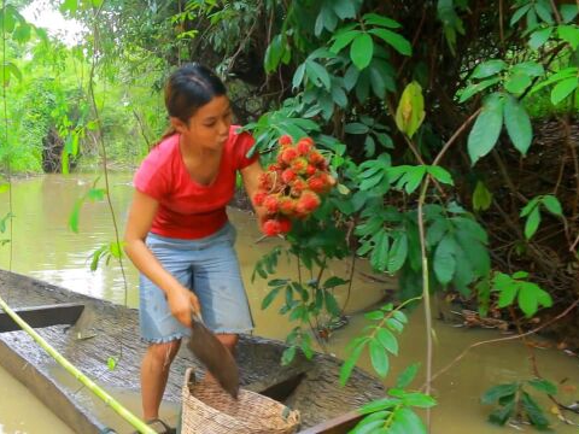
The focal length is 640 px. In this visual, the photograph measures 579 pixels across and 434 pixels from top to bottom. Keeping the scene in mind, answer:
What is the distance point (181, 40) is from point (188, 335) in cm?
366

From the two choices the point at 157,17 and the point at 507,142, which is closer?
the point at 507,142

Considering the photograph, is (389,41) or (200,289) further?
(200,289)

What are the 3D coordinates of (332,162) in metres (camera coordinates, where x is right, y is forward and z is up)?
(0.13, 1.91, 0.16)

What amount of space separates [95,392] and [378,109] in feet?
5.20

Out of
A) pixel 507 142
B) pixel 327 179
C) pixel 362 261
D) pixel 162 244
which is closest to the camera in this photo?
pixel 327 179

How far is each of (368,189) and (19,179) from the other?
13725 mm

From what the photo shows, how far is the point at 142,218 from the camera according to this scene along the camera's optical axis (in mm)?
2034

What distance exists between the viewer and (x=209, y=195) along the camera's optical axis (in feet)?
7.12

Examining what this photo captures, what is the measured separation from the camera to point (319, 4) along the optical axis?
2.07 meters

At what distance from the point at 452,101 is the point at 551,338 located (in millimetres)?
1492

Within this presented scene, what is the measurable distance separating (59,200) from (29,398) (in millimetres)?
8031

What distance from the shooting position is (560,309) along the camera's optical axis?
130 inches

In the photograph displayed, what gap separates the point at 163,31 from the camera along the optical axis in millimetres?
5326

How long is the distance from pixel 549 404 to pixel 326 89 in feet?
5.57

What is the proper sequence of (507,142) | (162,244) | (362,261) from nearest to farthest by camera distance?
(162,244), (507,142), (362,261)

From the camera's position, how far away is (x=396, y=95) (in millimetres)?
2368

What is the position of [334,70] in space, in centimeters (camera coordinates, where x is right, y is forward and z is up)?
(15, 214, 49)

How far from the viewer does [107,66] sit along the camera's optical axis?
483 centimetres

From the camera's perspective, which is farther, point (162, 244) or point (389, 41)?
point (162, 244)

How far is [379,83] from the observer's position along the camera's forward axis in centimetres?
197

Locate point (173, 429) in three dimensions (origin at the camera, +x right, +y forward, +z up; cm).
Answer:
(-41, 220, -74)

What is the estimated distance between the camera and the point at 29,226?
750 centimetres
